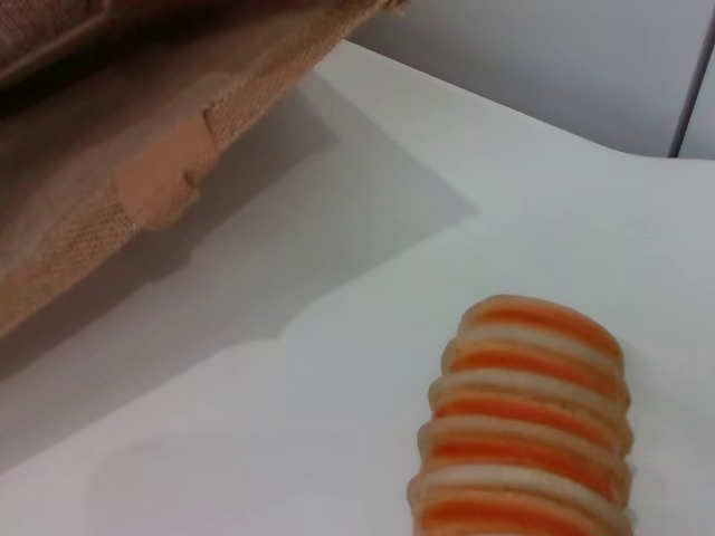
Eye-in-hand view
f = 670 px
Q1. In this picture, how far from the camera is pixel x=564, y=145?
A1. 34.4 centimetres

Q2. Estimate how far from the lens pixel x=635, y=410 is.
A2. 24.5 centimetres

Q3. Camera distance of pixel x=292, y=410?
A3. 25.9 centimetres

